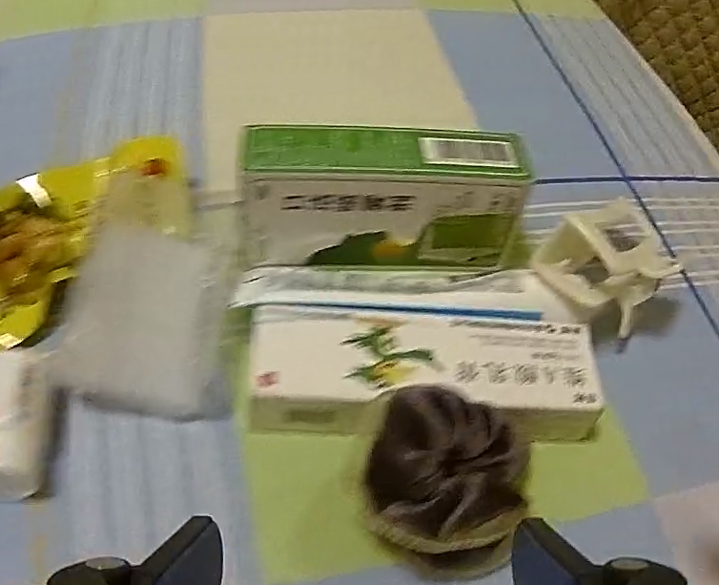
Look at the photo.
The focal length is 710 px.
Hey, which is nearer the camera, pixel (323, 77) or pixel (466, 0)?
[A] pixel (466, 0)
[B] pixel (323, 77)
[B]
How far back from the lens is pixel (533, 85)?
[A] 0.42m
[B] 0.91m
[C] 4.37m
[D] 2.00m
[A]
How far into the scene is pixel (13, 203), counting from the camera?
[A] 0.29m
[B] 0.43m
[A]
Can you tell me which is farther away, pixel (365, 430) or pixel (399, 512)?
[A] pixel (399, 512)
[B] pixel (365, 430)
[B]
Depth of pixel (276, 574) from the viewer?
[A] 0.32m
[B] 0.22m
[B]
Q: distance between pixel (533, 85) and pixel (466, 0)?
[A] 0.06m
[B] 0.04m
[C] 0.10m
[C]
